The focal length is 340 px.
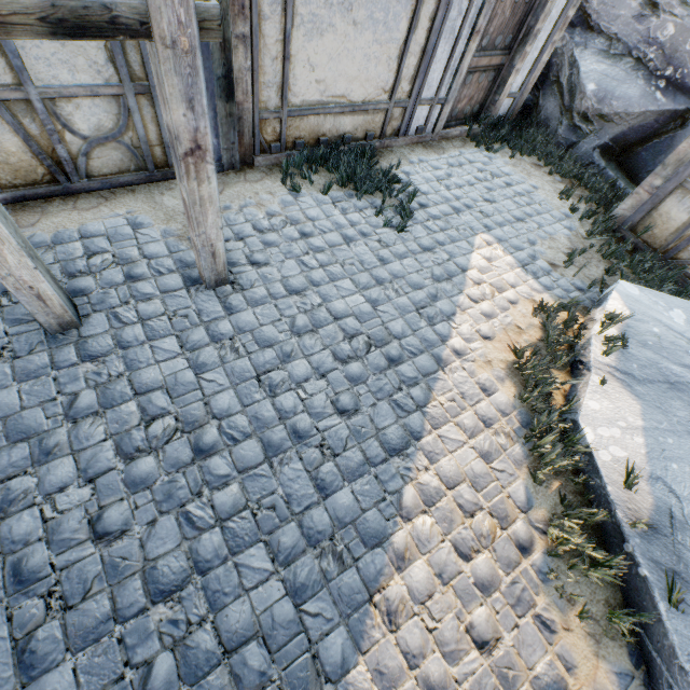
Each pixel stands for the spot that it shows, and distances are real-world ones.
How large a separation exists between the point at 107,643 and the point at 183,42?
3615mm

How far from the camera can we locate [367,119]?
5.26 m

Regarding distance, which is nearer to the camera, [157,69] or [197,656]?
[157,69]

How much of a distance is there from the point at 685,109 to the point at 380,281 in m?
6.50

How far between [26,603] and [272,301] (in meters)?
2.89

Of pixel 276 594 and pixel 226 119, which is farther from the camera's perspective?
pixel 226 119

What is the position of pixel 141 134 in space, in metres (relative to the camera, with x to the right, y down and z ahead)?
(-2.25, -2.34, 3.83)

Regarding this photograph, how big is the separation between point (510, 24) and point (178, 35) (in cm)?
587

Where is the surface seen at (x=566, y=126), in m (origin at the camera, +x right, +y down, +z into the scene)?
(4.34, -4.28, 6.76)

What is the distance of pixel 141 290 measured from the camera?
11.5 ft

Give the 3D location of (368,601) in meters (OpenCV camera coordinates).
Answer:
(0.17, 1.87, 2.52)

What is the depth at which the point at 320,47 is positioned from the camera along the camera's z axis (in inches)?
163

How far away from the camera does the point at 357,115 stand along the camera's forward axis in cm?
513

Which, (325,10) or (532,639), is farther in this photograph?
(325,10)

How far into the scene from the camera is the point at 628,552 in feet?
9.34

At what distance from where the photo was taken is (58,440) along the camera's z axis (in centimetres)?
266

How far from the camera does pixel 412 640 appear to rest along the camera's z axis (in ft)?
8.04

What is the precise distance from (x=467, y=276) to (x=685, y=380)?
8.46 ft

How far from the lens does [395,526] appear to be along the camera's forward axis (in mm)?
2816

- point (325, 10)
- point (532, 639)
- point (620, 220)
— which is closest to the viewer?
point (532, 639)

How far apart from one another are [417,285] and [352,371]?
61.1 inches

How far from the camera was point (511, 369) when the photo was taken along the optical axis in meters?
3.91

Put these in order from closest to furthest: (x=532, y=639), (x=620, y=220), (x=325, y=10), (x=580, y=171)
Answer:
(x=532, y=639) < (x=325, y=10) < (x=620, y=220) < (x=580, y=171)
